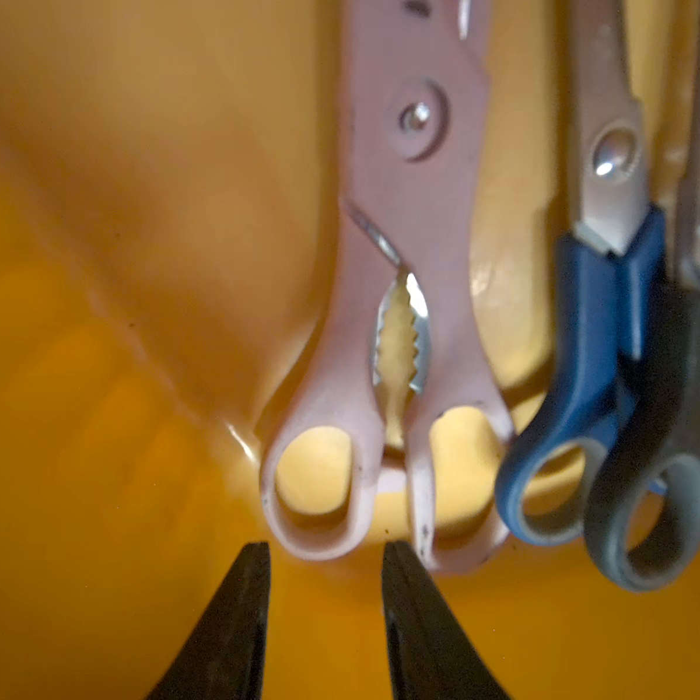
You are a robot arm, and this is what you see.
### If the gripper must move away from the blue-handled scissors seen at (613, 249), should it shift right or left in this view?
left

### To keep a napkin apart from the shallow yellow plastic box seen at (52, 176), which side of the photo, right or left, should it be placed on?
right

